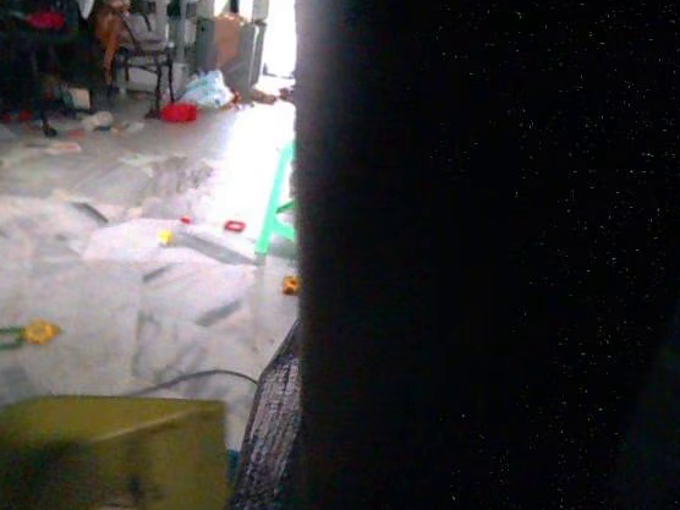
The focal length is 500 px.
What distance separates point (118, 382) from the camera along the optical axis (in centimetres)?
109.2

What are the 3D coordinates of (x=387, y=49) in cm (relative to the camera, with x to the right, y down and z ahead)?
(0.5, -2.3, 5.5)

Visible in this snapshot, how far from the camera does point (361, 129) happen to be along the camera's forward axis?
0.056 m

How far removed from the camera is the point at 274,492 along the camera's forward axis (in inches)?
2.41

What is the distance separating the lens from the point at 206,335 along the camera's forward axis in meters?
1.256

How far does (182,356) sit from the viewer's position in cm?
118.7

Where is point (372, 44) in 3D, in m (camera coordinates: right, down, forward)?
(0.004, -0.023, 0.054)

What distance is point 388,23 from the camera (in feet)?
0.177

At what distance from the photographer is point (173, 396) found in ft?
3.535

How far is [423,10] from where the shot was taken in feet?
0.177

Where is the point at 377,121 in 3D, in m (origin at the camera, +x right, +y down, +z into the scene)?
(0.004, -0.015, 0.056)

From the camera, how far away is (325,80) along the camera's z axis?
5.5 centimetres
